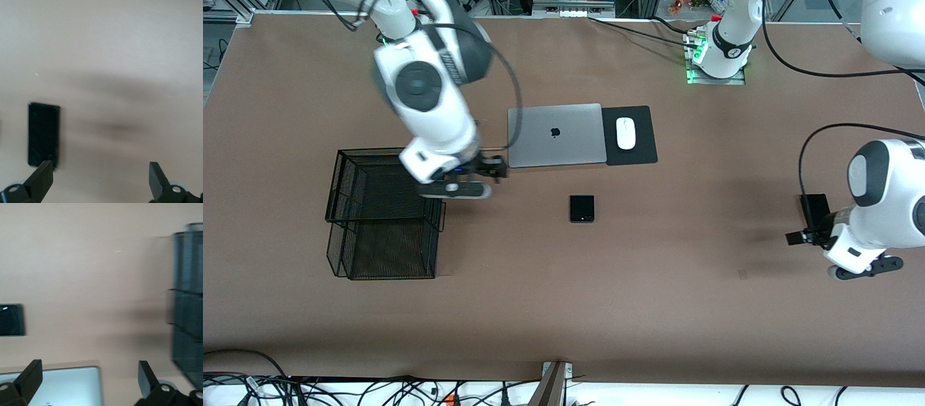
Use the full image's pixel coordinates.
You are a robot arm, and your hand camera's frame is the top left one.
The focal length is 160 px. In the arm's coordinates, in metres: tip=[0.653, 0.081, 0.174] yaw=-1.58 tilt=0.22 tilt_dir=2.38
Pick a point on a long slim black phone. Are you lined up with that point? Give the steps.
Long slim black phone: at (43, 133)
Where the gripper would land: (120, 112)
Error right in the picture ≈ -0.172 m
Error up in the picture ≈ -0.054 m
Picture right, in the arm's axes = (cos(yaw), sin(yaw)) = (cos(-1.58), sin(-1.58)) = (-0.009, -1.000)
Picture up, in the arm's axes = (-sin(yaw), cos(yaw)) = (1.000, -0.009)
Move = error right × picture right + error up × picture up = -0.172 × (-0.009, -1.000) + (-0.054) × (1.000, -0.009) = (-0.052, 0.172) m
Goal = tip + move = (0.653, 0.081) + (-0.052, 0.172) = (0.601, 0.253) m
Length of the move = √((-0.052)² + 0.172²) = 0.180 m
Lined up (within 0.02 m)? 0.180 ≥ 0.02, so no
